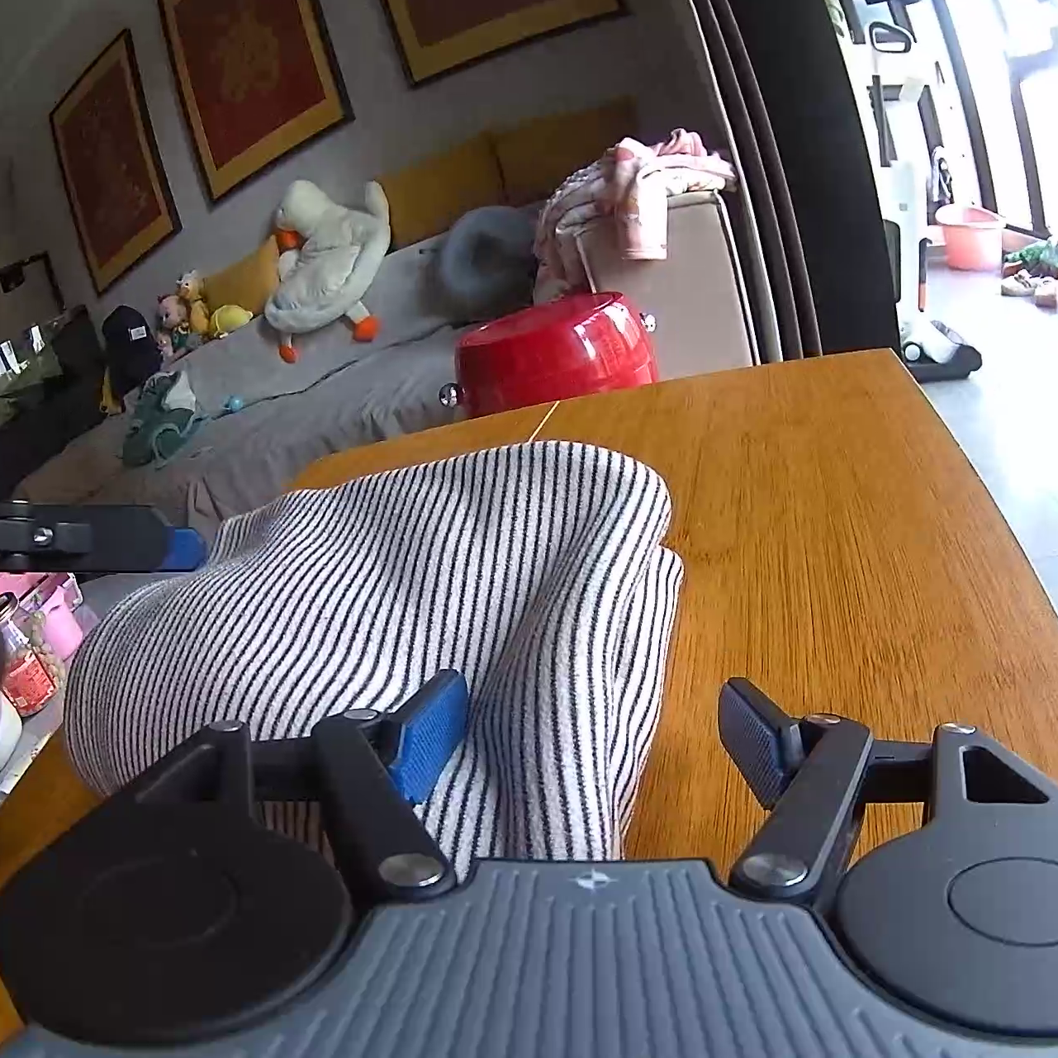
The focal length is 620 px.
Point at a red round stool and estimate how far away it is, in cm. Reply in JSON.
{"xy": [582, 343], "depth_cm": 67.7}
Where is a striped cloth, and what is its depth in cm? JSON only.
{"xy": [518, 567], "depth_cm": 15.9}
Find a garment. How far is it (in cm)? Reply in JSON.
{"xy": [633, 183], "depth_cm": 79.4}
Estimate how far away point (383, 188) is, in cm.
153.7
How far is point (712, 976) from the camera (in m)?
0.043
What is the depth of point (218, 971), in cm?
3.9
